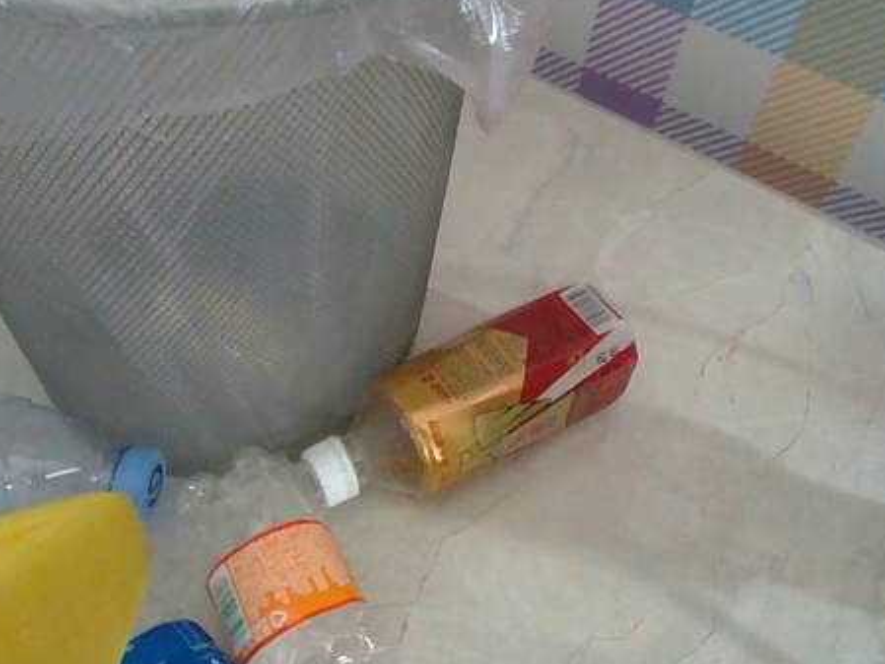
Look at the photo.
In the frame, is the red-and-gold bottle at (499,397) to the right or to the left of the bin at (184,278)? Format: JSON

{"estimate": "right"}

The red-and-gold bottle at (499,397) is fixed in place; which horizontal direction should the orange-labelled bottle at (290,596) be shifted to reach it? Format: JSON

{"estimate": "right"}

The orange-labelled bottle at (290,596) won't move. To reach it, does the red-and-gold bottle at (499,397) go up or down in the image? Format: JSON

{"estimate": "down"}

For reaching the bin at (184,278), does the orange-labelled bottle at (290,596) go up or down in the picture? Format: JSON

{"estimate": "up"}

